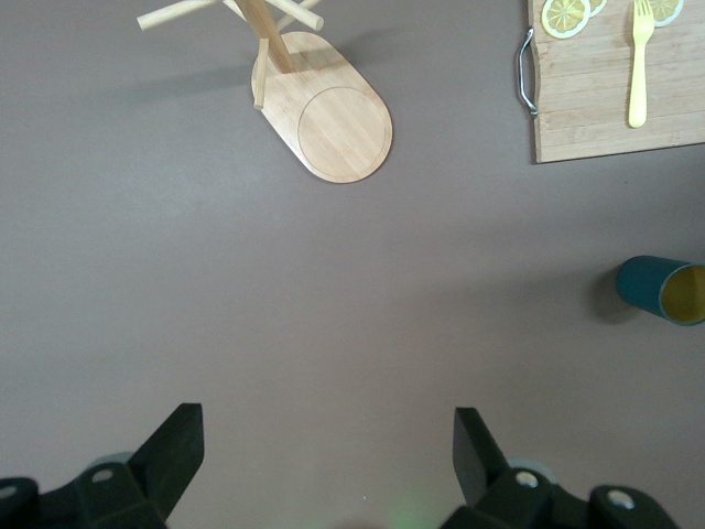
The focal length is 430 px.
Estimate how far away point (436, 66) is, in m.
0.58
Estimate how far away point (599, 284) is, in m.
0.63
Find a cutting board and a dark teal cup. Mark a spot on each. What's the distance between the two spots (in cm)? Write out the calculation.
Cutting board: pixel (584, 71), depth ≈ 56.5 cm
Dark teal cup: pixel (679, 302), depth ≈ 58.2 cm
Offset across the image ≈ 34.0 cm
Depth offset = 58.2 − 56.5 = 1.7 cm
Distance = √(offset across the image² + depth offset²) = √(34.0² + 1.7²) = 34.0 cm
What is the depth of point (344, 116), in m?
0.58
